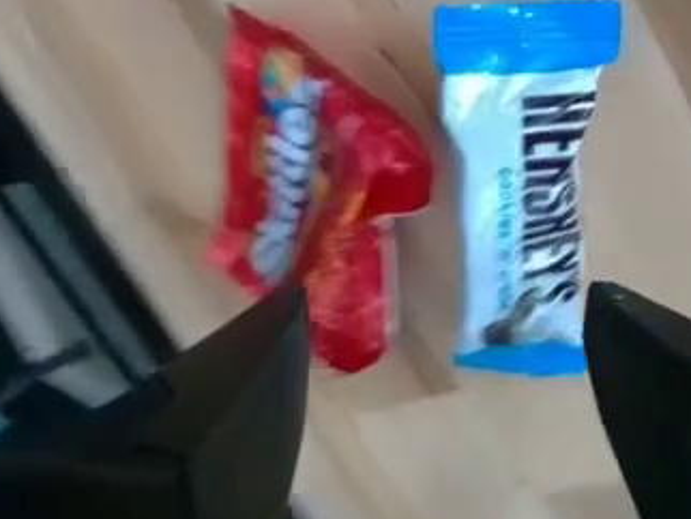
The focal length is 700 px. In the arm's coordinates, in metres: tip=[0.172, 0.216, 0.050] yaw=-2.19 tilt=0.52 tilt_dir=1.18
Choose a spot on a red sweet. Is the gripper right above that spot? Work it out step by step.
Red sweet: at (327, 159)
Going straight down, the gripper lands at: (532, 217)
Offset right in the picture ≈ -0.051 m
Offset up in the picture ≈ -0.001 m
Picture right, in the arm's axes = (cos(yaw), sin(yaw)) = (cos(-2.19), sin(-2.19)) = (-0.580, -0.814)
Picture up, in the arm's axes = (-sin(yaw), cos(yaw)) = (0.814, -0.580)
Move = offset right · picture right + offset up · picture up = -0.051 · (-0.580, -0.814) + (-0.001) · (0.814, -0.580) = (0.029, 0.042) m
New position = tip + move = (0.172, 0.216) + (0.029, 0.042) = (0.201, 0.258) m
Length of the move = √(0.029² + 0.042²) = 0.051 m
Lined up (within 0.02 m)? 0.051 ≥ 0.02, so no
